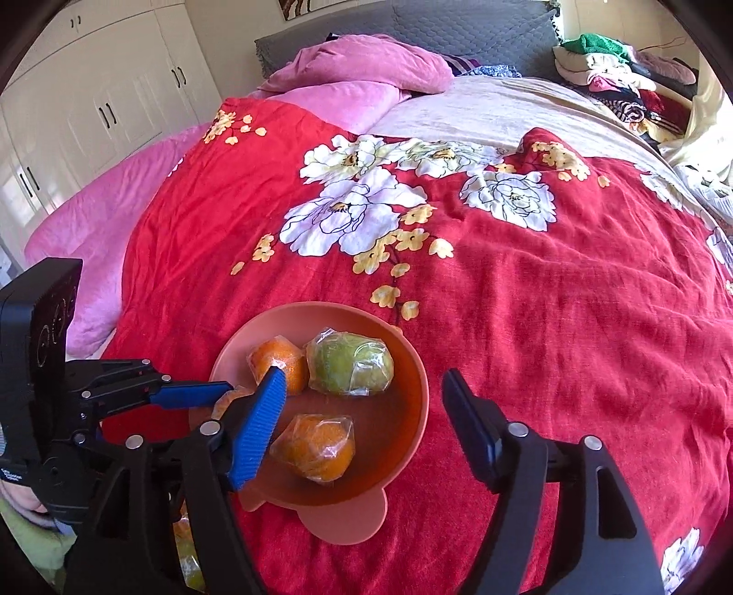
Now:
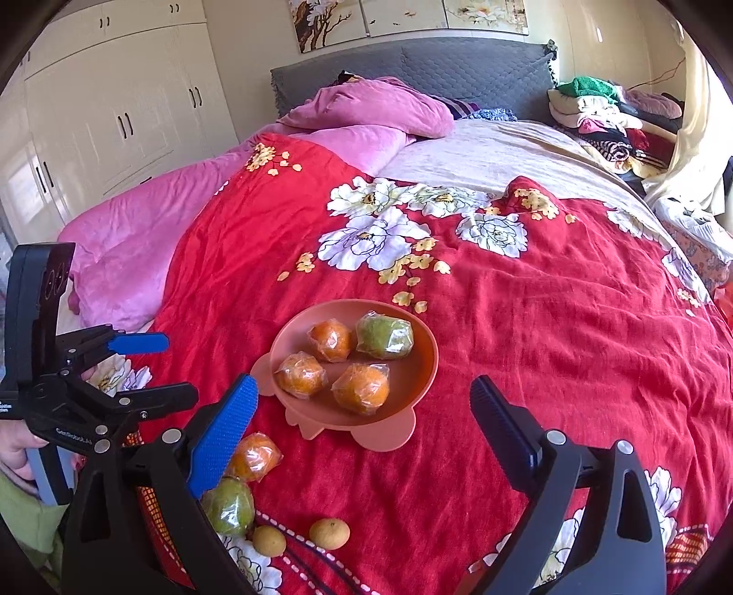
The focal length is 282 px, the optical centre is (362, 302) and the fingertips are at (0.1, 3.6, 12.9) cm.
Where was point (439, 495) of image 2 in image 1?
out of view
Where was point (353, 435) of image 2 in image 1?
[301, 519]
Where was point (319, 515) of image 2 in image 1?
[272, 589]
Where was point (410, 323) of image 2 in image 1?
[386, 346]
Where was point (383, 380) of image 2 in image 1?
[342, 442]
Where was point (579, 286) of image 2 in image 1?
[630, 277]
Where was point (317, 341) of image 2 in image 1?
[256, 373]
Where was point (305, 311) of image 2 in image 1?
[255, 319]
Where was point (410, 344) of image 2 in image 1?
[387, 380]
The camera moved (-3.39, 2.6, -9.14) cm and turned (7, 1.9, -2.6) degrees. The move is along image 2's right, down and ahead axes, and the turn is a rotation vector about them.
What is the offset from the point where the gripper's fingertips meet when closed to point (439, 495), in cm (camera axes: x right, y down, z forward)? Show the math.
Match in image 1: out of view, so can't triangulate
Depth by eye ≈ 15.0 cm
Right of the camera ≈ 5.1 cm
Down from the camera ≈ 12.9 cm
From the fingertips = (right, down, depth) − fingertips = (5.1, 12.9, 15.0) − (0.1, 3.6, 12.9) = (5.0, 9.3, 2.1) cm
Would the fingertips close on that exact spot? no
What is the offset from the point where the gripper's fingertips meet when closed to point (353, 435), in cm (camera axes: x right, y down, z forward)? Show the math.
Match in image 1: (301, 519)
Lens distortion: too large to triangulate
Depth by eye ≈ 18.7 cm
Right of the camera ≈ -0.6 cm
Down from the camera ≈ 9.6 cm
From the fingertips = (right, down, depth) − fingertips = (-0.6, 9.6, 18.7) − (0.1, 3.6, 12.9) = (-0.7, 6.0, 5.8) cm
Would the fingertips close on that exact spot? no
